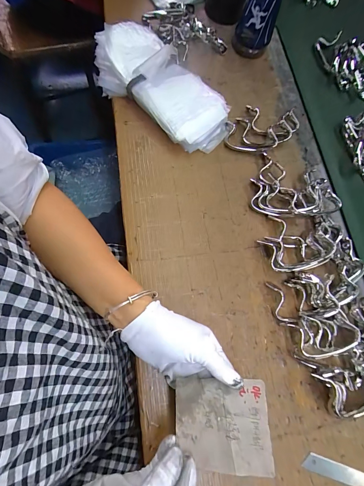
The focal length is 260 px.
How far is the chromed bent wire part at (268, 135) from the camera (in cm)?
45.1
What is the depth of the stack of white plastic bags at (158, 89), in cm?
43.6
